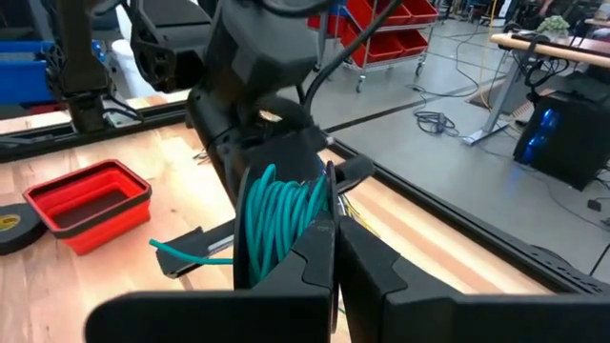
The distance from the camera to the teal-green coil at [284, 218] is 11 centimeters.
The actual distance between the spot at [529, 63] and the teal-green coil at [284, 218] is close to 262 centimeters.
The spot at [102, 283] is at a depth of 35 centimeters.
From the lens, the spot at [207, 79] is about 23 centimeters away.
The nearer to the camera, of the spot at [477, 158] and the spot at [567, 217], is the spot at [567, 217].
The spot at [529, 63] sits 209 centimeters from the camera.
The spot at [318, 211] and the spot at [207, 79] are 17 centimeters apart.
Of the spot at [318, 211] and the spot at [362, 312], nearest the camera position is the spot at [362, 312].
